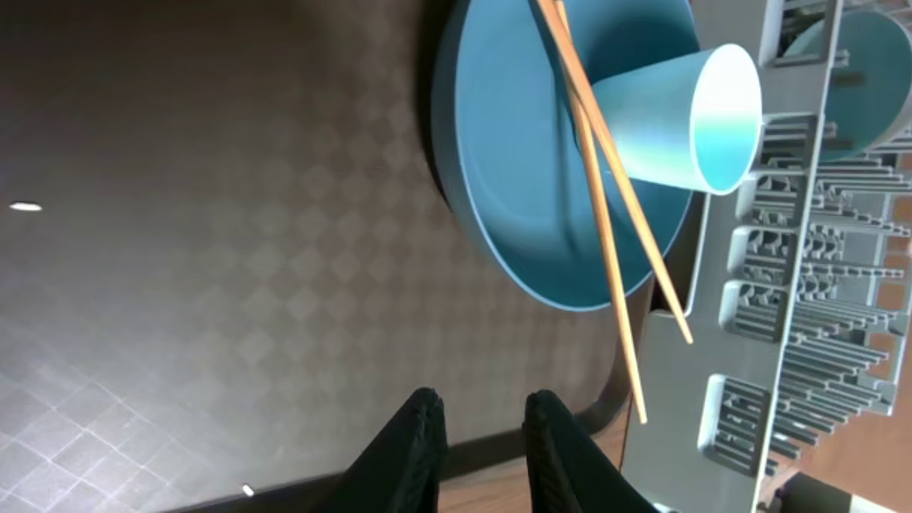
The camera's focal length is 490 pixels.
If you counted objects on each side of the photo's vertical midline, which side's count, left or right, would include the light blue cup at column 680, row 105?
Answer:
right
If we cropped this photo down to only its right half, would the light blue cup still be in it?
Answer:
yes
